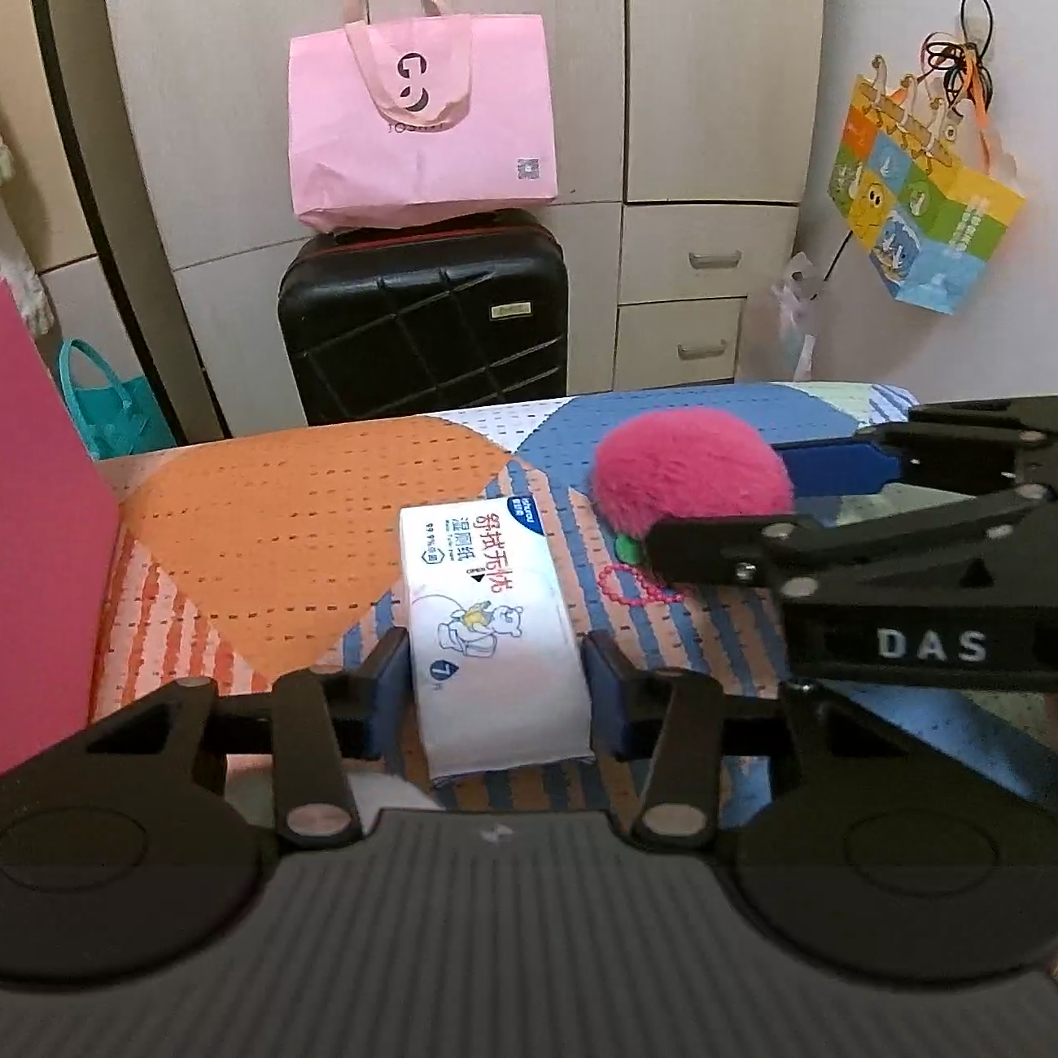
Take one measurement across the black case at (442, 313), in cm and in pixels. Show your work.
Real size ≈ 34.3 cm
Edges: (282, 333), (567, 299)
Size in pixels = √((567 - 282)² + (333 - 299)²) = 287 px
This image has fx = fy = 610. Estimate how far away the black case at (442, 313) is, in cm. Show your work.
Depth = focal length × real size / size in pixels = 610 × 34.3 / 287 = 72.9 cm
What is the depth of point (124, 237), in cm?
81.3
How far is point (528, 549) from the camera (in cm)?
17.1
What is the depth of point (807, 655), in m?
0.101
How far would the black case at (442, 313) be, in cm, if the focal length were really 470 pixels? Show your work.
Depth = focal length × real size / size in pixels = 470 × 34.3 / 287 = 56.2 cm
